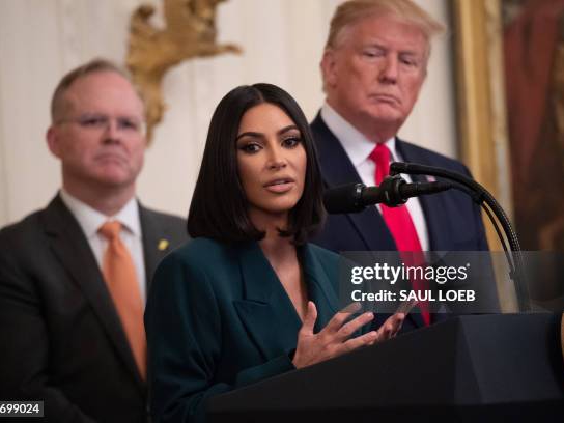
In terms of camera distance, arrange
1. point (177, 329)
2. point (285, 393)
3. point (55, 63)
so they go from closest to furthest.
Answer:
point (285, 393) < point (177, 329) < point (55, 63)

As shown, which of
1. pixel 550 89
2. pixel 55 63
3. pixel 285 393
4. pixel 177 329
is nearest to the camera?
pixel 285 393

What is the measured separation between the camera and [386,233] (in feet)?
24.6

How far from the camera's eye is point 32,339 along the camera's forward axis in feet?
26.3

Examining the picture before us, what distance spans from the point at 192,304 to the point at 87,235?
3.44m

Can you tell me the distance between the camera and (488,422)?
13.7 ft

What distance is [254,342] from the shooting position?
5.45 metres

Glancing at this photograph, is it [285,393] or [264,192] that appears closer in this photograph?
[285,393]

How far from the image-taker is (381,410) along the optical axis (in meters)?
4.35

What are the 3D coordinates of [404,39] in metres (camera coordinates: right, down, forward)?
(0.45, -0.62, 8.11)

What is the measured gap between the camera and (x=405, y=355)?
4332 mm

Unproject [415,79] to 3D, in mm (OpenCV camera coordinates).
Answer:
(488, -484, 8172)

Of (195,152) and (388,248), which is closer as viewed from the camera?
(388,248)

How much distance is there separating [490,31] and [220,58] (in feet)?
6.45

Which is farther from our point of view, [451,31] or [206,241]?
[451,31]

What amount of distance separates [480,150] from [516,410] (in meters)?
9.41

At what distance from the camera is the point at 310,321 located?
16.2 feet

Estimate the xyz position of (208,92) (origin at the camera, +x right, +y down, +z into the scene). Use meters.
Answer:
(-0.40, -0.66, 12.34)

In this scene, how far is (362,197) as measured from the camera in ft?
17.1

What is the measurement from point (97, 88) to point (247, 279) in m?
3.68

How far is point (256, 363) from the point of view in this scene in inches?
213

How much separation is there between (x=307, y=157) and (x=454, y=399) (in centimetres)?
184

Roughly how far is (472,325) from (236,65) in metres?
8.48
